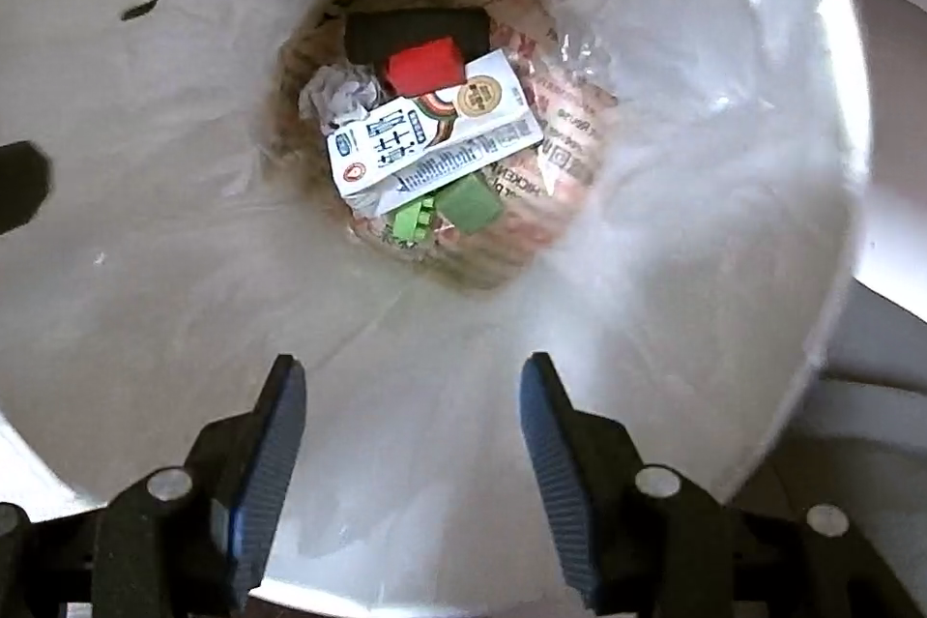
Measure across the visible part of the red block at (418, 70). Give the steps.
Physical size ≈ 4.6 cm
Edges: (386, 81), (462, 57)
Apparent size = √((462 − 386)² + (81 − 57)²) = 80 px
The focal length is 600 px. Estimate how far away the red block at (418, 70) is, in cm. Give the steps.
Depth = focal length × physical size / apparent size = 600 × 4.6 / 80 = 34.5 cm
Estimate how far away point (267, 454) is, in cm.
9.0
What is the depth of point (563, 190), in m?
0.35
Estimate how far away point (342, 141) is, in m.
0.35
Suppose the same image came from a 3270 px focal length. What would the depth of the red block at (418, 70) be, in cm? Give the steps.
Depth = focal length × physical size / apparent size = 3270 × 4.6 / 80 = 188.0 cm
